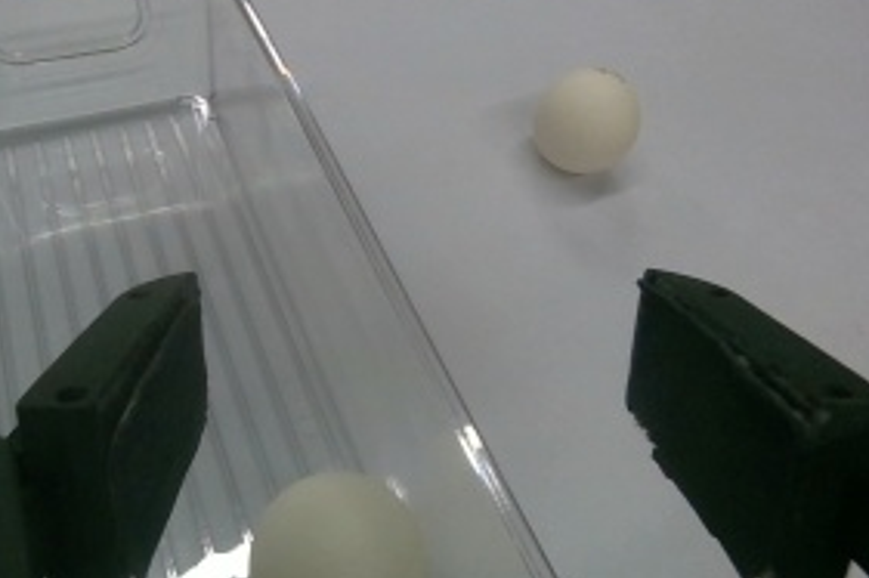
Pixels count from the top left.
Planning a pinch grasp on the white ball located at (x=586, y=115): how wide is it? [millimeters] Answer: 36 mm
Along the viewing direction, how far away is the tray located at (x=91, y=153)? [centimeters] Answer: 24.4 cm
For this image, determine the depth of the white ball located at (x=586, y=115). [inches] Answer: 9.5 in
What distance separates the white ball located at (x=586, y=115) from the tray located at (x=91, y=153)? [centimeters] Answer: 18.0 cm
